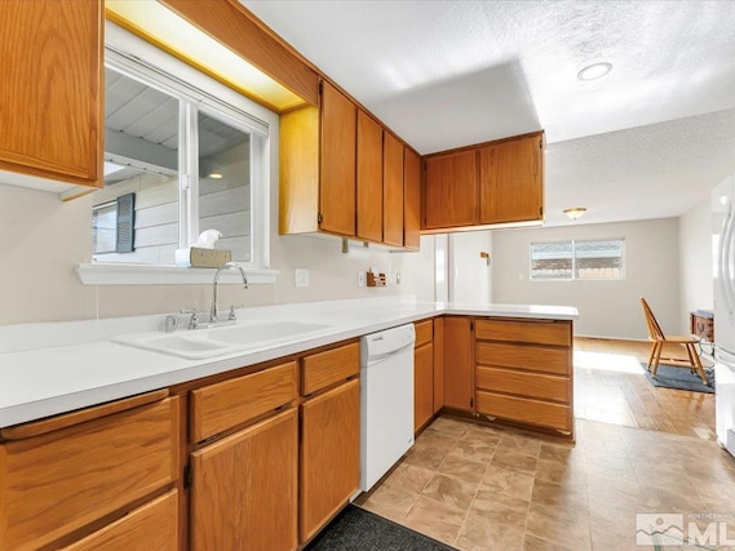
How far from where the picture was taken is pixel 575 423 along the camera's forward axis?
276 centimetres

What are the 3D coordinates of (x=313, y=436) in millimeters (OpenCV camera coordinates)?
(-219, 644, 1372)

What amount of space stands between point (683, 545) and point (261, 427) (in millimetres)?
1845

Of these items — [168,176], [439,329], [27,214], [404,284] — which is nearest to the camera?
[27,214]

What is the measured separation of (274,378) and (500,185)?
240 centimetres

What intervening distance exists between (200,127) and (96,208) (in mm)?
707

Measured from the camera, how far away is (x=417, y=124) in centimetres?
254

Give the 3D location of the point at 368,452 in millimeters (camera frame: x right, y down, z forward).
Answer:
(3, 871, 1703)

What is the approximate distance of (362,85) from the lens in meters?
2.03

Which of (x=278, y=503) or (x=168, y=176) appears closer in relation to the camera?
(x=278, y=503)

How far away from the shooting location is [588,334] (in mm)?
7175

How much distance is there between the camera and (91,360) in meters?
0.96

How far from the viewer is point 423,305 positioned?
10.4 ft

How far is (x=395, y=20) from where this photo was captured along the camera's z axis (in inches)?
59.2

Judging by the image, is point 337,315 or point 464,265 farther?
point 464,265

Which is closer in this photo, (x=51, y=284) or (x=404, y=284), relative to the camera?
(x=51, y=284)

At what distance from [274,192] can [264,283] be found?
0.54m

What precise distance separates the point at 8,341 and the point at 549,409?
2878 mm

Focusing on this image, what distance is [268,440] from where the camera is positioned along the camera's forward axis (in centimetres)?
115

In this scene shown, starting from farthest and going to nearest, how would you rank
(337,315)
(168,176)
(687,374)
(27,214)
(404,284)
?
(687,374)
(404,284)
(337,315)
(168,176)
(27,214)

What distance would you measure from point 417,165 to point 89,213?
2.52 meters

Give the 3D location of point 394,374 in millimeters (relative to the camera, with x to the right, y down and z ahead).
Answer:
(148, 557, 1944)

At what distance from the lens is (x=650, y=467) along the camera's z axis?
213cm
